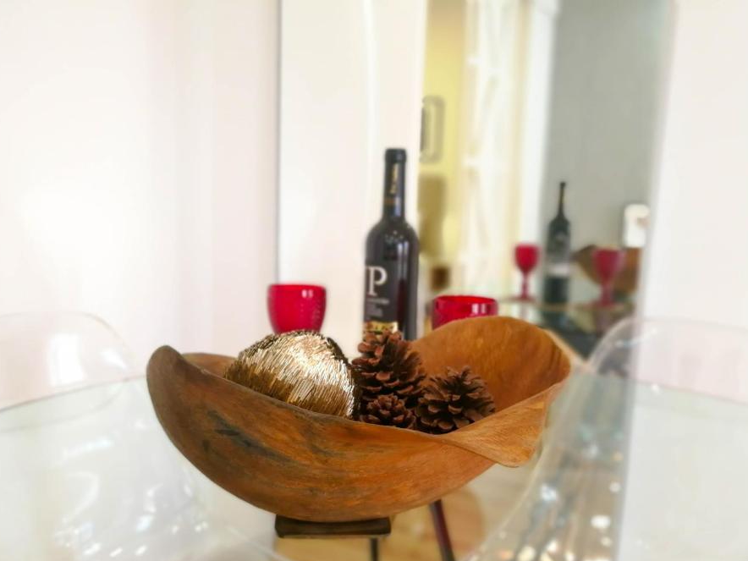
Q1. The wine bottle near (392,258) — how wide is it in reality? Measure in m. A rough figure will do. Answer in a sentence.
A1. The width of the wine bottle near (392,258) is 0.07 m.

Q2. Of the wooden bowl near (349,448) and the wine bottle near (392,258), which lies nearer to the camera? Answer in a sentence.
A2. Looking at the wooden bowl near (349,448) and the wine bottle near (392,258), the camera sits closer to the wooden bowl.

Q3. how big is the pine cone near (453,402) lengthwise
Measure in m. A rough figure will do. Answer in a sentence.
A3. End to end, the pine cone near (453,402) spans about 0.07 m.

Q4. Distance of the textured gold ornament from the lens? Measure in m. A rough figure will do. Answer in a sentence.
A4. The camera sees the textured gold ornament at a depth of 0.81 m.

